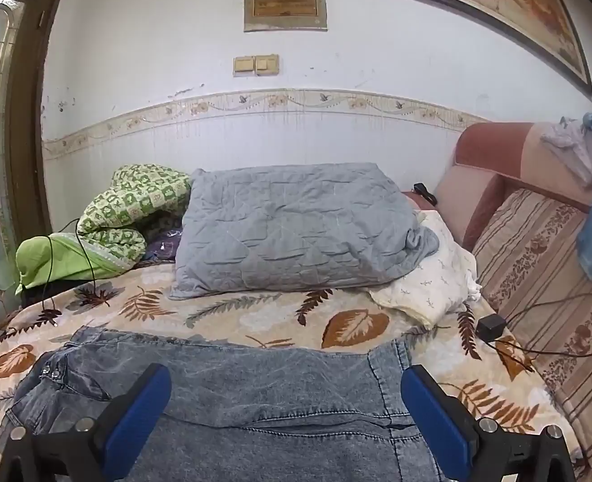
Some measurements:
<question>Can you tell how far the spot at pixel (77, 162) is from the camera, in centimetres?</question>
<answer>96.2 cm.</answer>
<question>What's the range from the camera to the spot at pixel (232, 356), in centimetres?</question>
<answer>40.9 cm.</answer>
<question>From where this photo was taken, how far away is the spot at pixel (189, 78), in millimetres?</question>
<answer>911 mm.</answer>
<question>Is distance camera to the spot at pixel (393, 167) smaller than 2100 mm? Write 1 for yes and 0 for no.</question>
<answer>1</answer>
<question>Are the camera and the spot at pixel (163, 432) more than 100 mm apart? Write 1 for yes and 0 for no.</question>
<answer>1</answer>
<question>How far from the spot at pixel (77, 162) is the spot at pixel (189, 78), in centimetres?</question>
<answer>64.8 cm.</answer>
